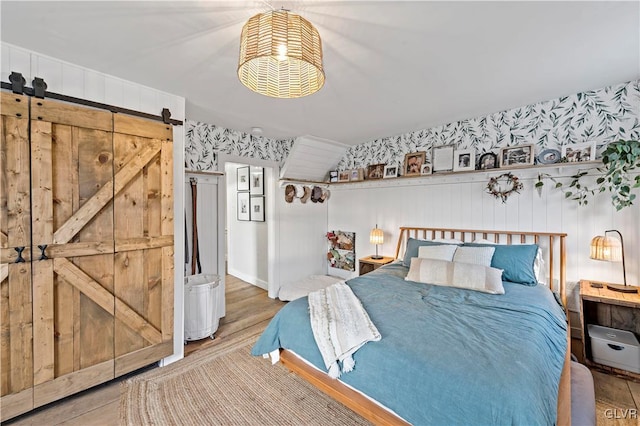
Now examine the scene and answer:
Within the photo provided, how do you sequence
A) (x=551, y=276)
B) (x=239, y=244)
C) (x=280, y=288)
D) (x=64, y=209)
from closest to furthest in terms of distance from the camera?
(x=64, y=209), (x=551, y=276), (x=280, y=288), (x=239, y=244)

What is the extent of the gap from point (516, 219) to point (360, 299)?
7.03 feet

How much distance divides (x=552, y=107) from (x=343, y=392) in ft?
11.0

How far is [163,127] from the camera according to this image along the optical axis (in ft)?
7.75

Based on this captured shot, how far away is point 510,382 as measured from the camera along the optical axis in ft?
3.89

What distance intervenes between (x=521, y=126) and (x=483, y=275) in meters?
1.78

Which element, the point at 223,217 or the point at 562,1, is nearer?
the point at 562,1

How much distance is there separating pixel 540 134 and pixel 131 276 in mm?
4200

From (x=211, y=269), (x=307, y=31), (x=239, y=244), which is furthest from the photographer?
(x=239, y=244)

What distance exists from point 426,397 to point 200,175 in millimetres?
3252

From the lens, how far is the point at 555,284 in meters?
2.78

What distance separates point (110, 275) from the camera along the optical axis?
212 centimetres

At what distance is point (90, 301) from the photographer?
204 cm

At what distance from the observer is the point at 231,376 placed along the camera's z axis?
2258 millimetres

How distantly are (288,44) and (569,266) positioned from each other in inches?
132

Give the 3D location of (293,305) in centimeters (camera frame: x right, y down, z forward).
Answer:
(-21, 73, 212)

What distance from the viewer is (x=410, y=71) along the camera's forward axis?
2.16m

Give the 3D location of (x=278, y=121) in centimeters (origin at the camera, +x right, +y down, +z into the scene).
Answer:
(-52, -114, 334)

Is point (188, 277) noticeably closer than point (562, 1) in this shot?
No

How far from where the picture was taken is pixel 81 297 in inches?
78.8

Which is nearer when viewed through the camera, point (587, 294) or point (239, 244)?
point (587, 294)

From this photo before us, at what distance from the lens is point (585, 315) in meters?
2.52

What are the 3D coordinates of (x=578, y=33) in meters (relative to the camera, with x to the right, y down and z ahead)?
(1.64, -1.14, 1.70)
